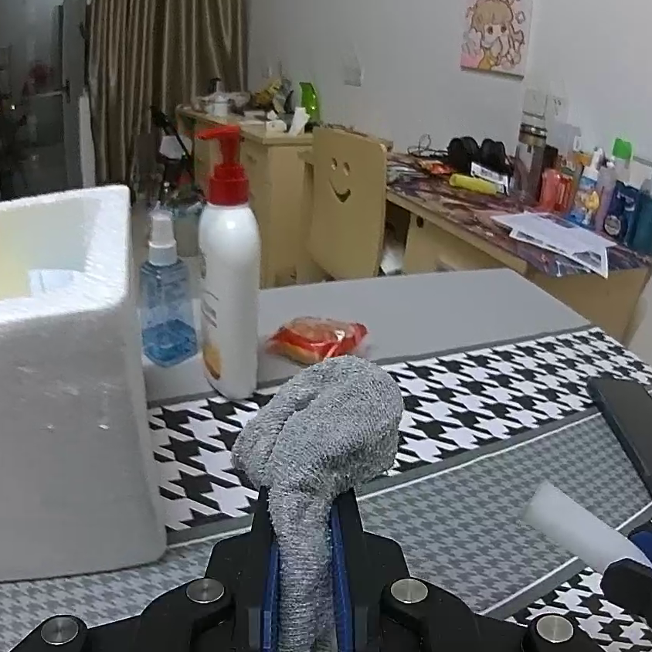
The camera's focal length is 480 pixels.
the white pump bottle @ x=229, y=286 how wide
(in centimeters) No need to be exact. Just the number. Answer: 4
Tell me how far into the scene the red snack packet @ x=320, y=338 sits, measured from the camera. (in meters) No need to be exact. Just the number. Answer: 0.41
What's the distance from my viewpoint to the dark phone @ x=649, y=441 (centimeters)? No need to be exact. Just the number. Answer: 34
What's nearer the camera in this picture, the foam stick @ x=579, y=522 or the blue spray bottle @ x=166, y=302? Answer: foam stick
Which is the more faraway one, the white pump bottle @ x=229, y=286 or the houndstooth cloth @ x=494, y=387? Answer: houndstooth cloth
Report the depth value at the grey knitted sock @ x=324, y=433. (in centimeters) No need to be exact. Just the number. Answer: 11
